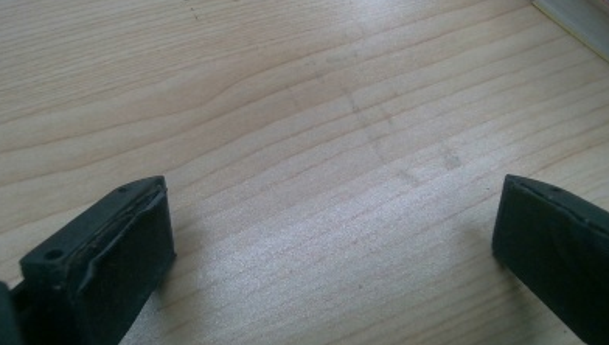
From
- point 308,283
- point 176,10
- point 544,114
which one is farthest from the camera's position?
point 176,10

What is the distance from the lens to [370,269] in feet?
0.319

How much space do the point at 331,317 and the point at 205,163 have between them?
0.061 m

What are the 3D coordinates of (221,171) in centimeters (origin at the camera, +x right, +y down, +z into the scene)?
(-2.7, 0.0, 11.0)

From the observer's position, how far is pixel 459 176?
0.360ft

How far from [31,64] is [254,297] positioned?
0.413ft

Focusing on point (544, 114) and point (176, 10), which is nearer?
point (544, 114)

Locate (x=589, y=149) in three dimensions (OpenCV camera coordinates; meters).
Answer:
(0.096, -0.008, 0.115)

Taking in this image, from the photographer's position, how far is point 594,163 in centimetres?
11.2

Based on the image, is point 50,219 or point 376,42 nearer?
point 50,219

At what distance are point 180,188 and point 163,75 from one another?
0.048 m

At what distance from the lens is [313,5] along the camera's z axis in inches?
5.65

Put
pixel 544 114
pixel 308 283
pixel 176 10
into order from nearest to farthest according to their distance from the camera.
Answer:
pixel 308 283 → pixel 544 114 → pixel 176 10

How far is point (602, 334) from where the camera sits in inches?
2.50

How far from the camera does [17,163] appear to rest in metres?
0.111

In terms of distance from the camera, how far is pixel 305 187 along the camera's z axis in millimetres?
108

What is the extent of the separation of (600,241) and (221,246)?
0.288 feet

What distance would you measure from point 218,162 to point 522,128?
0.105 m

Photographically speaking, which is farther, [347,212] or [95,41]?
[95,41]

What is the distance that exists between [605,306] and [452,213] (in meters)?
0.045

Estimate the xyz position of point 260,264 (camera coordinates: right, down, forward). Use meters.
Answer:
(-0.013, 0.027, 0.098)

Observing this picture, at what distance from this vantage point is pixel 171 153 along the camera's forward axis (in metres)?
0.113

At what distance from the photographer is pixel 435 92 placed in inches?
4.88
